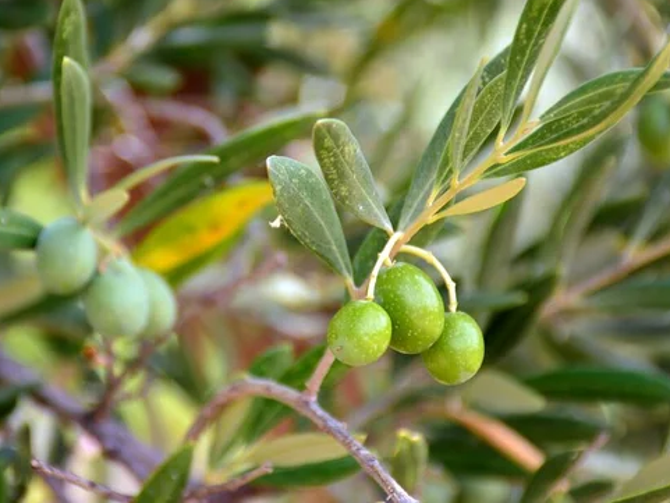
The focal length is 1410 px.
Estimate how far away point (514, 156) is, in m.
0.30
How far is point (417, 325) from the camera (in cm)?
29.2
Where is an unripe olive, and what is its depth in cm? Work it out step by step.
Position in the image: (411, 307)
Endpoints: (397, 264), (424, 350)
Apparent size = sqrt((424 - 397)^2 + (350 - 264)^2) = 90 px
Physical size: about 1.9 cm
Distance from the camera = focal length * physical size / apparent size = 1410 * 1.9 / 90 = 29.8 cm
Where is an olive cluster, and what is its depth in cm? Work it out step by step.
Position in the image: (408, 328)
Endpoints: (339, 311), (482, 344)
Apparent size = sqrt((482 - 339)^2 + (344 - 311)^2) = 147 px
Physical size: about 3.1 cm
Distance from the camera = focal length * physical size / apparent size = 1410 * 3.1 / 147 = 29.7 cm
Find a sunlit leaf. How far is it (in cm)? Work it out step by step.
Position in the image: (309, 212)
Endpoints: (275, 156), (350, 277)
Apparent size = sqrt((350 - 275)^2 + (277 - 156)^2) = 142 px
Physical size: about 3.1 cm
Distance from the camera = focal length * physical size / apparent size = 1410 * 3.1 / 142 = 30.8 cm
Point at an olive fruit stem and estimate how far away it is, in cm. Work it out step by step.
Position in the image: (439, 271)
Endpoints: (408, 244), (456, 311)
Apparent size = sqrt((456 - 408)^2 + (311 - 244)^2) = 82 px
Physical size: about 1.8 cm
Distance from the camera = focal length * physical size / apparent size = 1410 * 1.8 / 82 = 31.0 cm
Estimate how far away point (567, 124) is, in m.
0.30
